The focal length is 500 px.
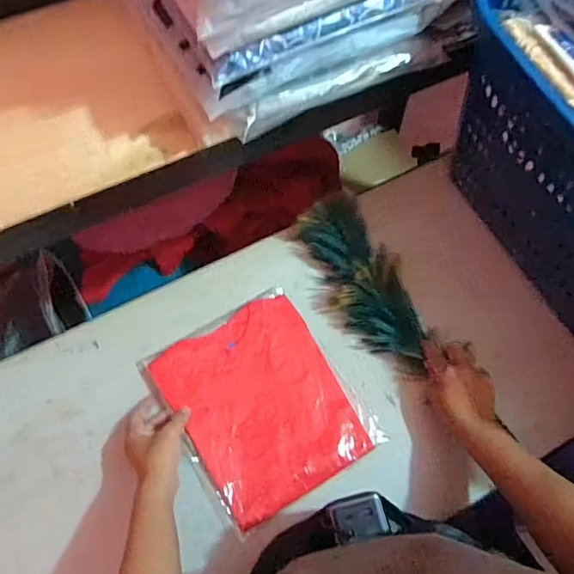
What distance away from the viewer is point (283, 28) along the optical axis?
1.749ft

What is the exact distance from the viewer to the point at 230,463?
24.04 inches

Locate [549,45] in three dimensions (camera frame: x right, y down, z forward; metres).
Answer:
(0.270, -0.248, 0.513)

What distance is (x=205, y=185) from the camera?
98.0 cm

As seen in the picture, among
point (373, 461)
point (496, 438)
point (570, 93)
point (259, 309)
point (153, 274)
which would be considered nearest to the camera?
point (570, 93)

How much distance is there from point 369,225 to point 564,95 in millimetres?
367

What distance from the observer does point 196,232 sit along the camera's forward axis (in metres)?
1.000

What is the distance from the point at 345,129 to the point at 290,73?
0.835 m

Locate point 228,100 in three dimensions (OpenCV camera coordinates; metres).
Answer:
(-0.066, -0.208, 0.559)

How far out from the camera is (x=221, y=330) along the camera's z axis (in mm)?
684

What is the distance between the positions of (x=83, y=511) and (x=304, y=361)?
327 mm

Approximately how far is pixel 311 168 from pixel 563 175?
1.839 feet

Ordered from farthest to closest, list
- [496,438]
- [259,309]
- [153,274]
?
[153,274]
[259,309]
[496,438]

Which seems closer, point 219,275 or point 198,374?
point 198,374

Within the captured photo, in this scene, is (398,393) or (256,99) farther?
(398,393)

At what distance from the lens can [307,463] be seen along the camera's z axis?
0.606 meters

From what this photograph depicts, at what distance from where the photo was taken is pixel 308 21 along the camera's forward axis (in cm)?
54.1

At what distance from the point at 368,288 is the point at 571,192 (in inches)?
10.15

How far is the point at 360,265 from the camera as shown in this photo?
67.1cm

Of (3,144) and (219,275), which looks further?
(219,275)

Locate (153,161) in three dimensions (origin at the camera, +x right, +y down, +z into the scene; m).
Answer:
(-0.165, -0.154, 0.616)

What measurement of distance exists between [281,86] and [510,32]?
0.819 feet

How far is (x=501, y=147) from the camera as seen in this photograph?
617 mm
